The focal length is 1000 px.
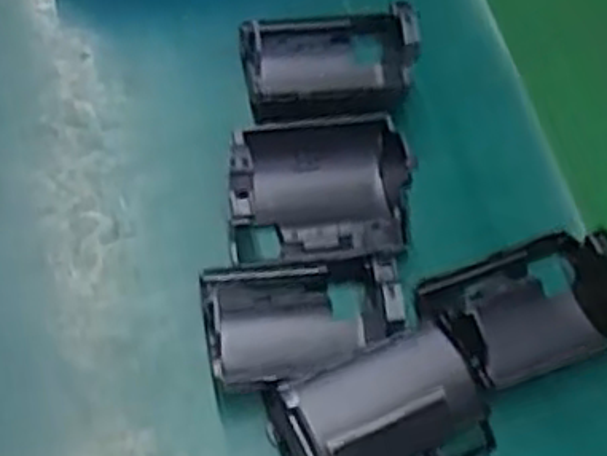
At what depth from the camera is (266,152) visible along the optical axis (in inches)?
15.79

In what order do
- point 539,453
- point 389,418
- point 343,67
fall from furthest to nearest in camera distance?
point 343,67 > point 539,453 > point 389,418

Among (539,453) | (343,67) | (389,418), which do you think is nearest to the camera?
(389,418)

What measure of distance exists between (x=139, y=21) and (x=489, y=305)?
7.87 inches

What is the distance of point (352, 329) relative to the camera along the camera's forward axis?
0.38 m

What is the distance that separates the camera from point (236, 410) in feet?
1.20

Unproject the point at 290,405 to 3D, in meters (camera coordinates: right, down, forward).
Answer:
(-0.004, 0.060, 0.336)

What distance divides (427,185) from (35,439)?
18.9cm

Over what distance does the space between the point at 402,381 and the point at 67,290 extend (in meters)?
0.14

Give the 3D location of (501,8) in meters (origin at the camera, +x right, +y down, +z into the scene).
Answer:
(0.098, -0.110, 0.517)

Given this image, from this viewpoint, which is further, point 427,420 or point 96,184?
point 96,184

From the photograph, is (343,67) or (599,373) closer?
(599,373)

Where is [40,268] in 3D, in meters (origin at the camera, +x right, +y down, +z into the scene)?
(-0.104, 0.016, 0.388)

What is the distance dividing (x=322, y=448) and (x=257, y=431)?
0.04 metres

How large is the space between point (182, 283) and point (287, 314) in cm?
4.3

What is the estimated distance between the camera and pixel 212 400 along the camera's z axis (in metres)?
0.37

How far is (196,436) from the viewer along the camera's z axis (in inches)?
14.33

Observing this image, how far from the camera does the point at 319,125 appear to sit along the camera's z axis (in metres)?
0.41

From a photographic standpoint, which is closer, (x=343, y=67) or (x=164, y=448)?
(x=164, y=448)

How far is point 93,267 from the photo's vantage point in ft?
1.28

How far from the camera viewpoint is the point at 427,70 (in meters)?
0.45

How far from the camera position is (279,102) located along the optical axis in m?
0.41

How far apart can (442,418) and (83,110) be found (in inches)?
7.92
